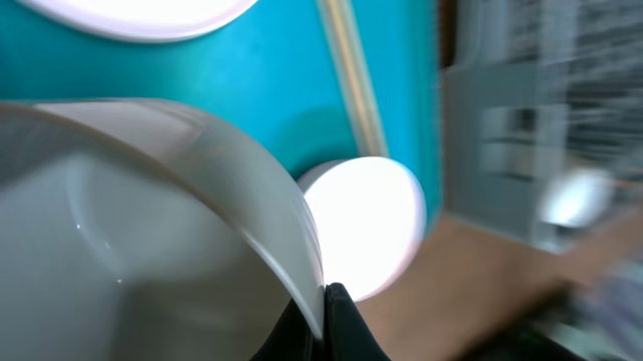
the point at x=159, y=136 vs the point at x=476, y=168, which is further away
the point at x=476, y=168
So how far away from us is the point at x=78, y=40 in this picture?
~7.5 in
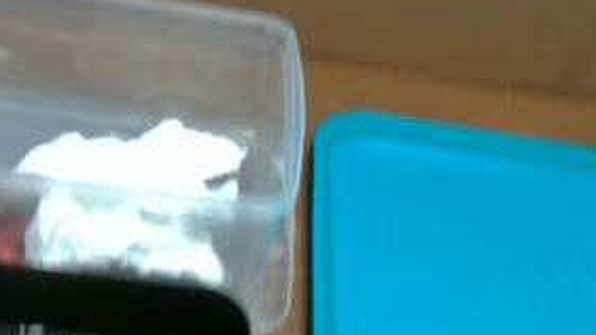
the point at x=408, y=18 vs the point at x=90, y=111, which is further away
the point at x=408, y=18
So how far away from us is the point at x=592, y=283 in this picture?
~18.8 in
